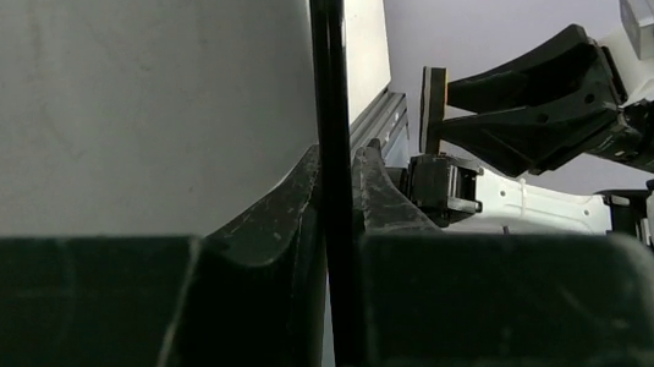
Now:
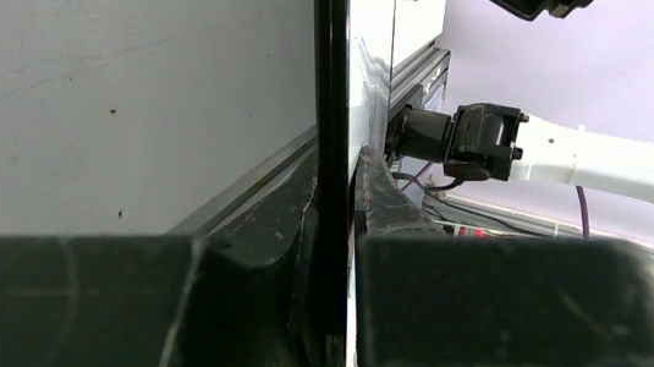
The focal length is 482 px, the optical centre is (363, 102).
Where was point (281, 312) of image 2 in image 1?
on the gripper
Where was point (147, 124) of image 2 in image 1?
hidden
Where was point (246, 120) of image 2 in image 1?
hidden
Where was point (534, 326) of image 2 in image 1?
on the gripper
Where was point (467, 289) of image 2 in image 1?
on the gripper
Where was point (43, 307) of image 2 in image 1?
on the gripper
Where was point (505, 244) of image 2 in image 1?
on the gripper
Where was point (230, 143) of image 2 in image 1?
hidden
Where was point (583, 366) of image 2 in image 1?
on the gripper
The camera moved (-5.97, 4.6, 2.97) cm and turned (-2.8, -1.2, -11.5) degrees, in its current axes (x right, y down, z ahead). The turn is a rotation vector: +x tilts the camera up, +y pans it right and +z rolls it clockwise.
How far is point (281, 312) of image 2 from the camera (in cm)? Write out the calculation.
Match in image 1: it moves with the camera, so can't triangulate
Depth: about 5.7 cm
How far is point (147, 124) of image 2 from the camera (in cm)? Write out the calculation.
Match in image 1: hidden, so can't triangulate
Depth: about 20.4 cm
